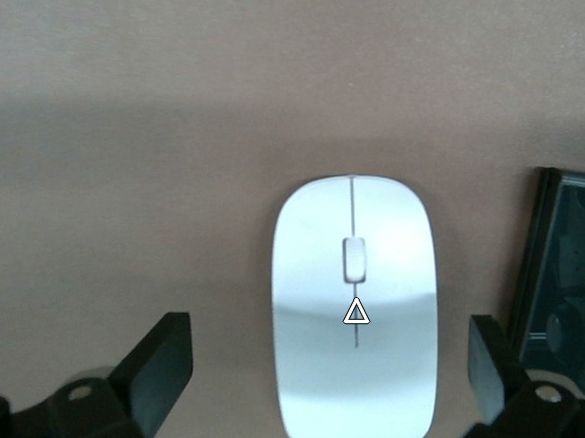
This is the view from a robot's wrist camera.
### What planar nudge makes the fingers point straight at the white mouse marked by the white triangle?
Right by 9 millimeters / up by 14 millimeters.

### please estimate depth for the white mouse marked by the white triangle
Approx. 157 millimeters.

